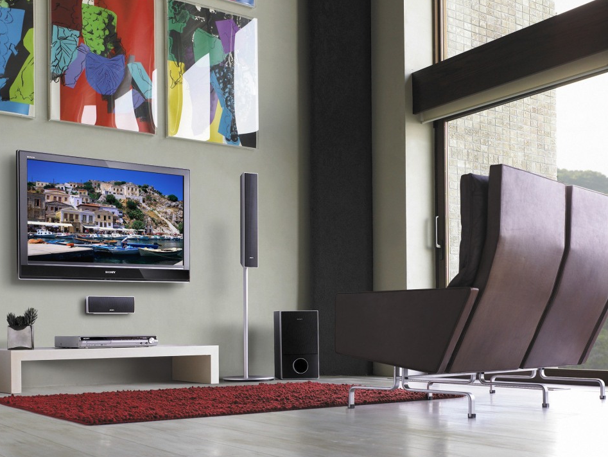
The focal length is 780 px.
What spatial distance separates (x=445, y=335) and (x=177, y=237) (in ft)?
9.49

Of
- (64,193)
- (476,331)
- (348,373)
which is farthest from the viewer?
(348,373)

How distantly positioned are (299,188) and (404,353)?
3.29m

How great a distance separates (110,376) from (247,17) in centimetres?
297

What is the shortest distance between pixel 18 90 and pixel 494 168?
130 inches

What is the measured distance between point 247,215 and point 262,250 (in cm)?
56

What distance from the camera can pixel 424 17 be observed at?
6.29 metres

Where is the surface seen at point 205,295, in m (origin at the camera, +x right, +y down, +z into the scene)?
(-0.72, 0.49, 5.77)

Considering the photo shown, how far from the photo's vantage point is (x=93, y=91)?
5325 mm

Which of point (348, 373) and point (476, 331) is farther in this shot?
point (348, 373)

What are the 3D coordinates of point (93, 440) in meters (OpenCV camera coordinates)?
(-0.68, 0.68, 2.52)

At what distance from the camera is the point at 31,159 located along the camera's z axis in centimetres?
495

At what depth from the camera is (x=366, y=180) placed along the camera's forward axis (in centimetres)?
634

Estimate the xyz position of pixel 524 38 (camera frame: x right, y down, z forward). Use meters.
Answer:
(1.49, -1.29, 5.32)

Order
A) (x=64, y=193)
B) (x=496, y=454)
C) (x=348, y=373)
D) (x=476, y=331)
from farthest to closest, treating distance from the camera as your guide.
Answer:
(x=348, y=373)
(x=64, y=193)
(x=476, y=331)
(x=496, y=454)

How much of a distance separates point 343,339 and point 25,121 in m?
2.75

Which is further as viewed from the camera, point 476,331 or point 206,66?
point 206,66

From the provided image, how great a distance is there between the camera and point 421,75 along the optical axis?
6.08 meters

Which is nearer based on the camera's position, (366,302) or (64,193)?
(366,302)

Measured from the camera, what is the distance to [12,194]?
498 centimetres

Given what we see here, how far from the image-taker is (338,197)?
6.33m

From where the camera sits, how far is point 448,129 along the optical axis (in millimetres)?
6189

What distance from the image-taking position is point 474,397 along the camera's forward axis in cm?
419
